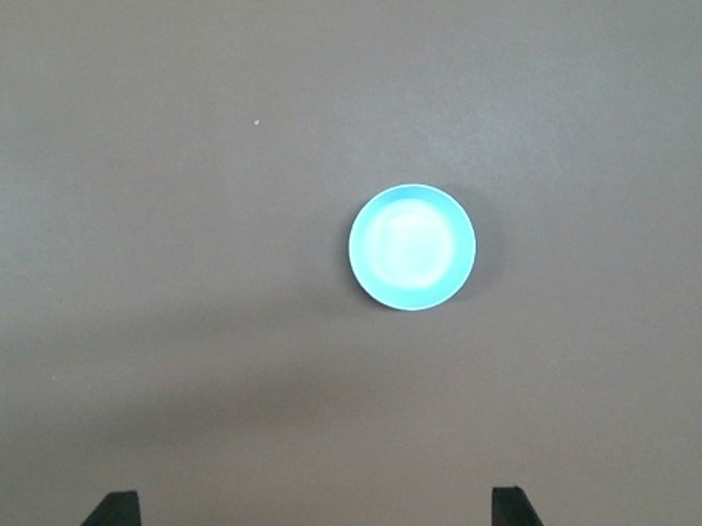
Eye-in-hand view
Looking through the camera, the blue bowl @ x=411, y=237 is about 59 cm away.
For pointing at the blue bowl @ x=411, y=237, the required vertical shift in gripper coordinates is up.
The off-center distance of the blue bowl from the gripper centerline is 7 cm to the right.
